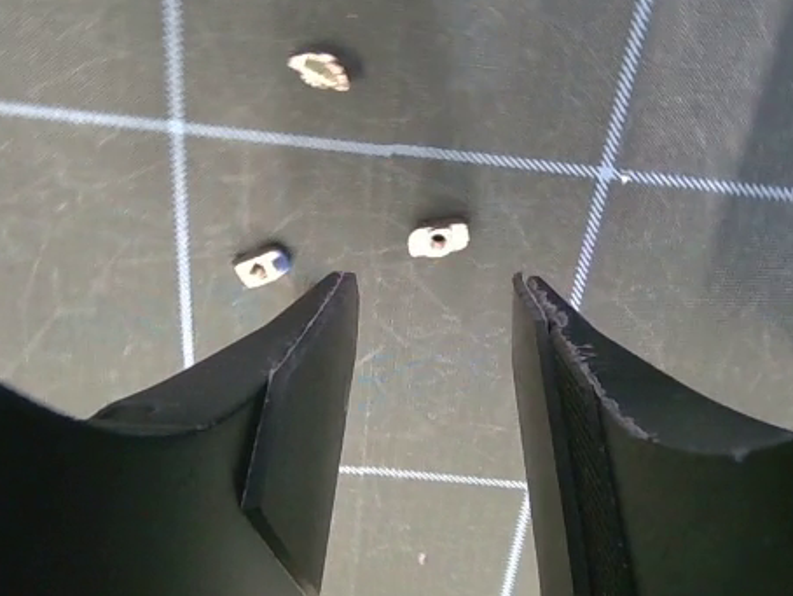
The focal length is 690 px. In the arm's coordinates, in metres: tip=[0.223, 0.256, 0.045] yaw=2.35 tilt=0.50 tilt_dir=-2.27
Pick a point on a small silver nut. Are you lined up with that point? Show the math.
Small silver nut: pixel (315, 67)
Spot straight below the gripper: (439, 242)
Gap right in the picture ≈ -0.029 m
Gap up in the picture ≈ 0.044 m
Picture right, in the arm's axes = (cos(yaw), sin(yaw)) = (cos(2.35), sin(2.35)) = (-0.703, 0.711)
Picture up, in the arm's axes = (-sin(yaw), cos(yaw)) = (-0.711, -0.703)
Move = gap right * picture right + gap up * picture up = -0.029 * (-0.703, 0.711) + 0.044 * (-0.711, -0.703) = (-0.011, -0.052) m
Goal = tip + move = (0.223, 0.256) + (-0.011, -0.052) = (0.212, 0.204) m
Distance to move = sqrt((-0.011)^2 + (-0.052)^2) = 0.053 m
Lined up (within 0.02 m)? 0.053 >= 0.02, so no
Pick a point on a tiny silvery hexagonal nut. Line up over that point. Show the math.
Tiny silvery hexagonal nut: pixel (264, 266)
Spot straight below the gripper: (439, 242)
Gap right in the picture ≈ -0.046 m
Gap up in the picture ≈ -0.008 m
Picture right, in the arm's axes = (cos(yaw), sin(yaw)) = (cos(2.35), sin(2.35)) = (-0.703, 0.711)
Picture up, in the arm's axes = (-sin(yaw), cos(yaw)) = (-0.711, -0.703)
Move = gap right * picture right + gap up * picture up = -0.046 * (-0.703, 0.711) + (-0.008) * (-0.711, -0.703) = (0.038, -0.027) m
Goal = tip + move = (0.223, 0.256) + (0.038, -0.027) = (0.261, 0.229) m
Distance to move = sqrt(0.038^2 + (-0.027)^2) = 0.047 m
Lined up to begin with (within 0.02 m)? 0.047 >= 0.02, so no
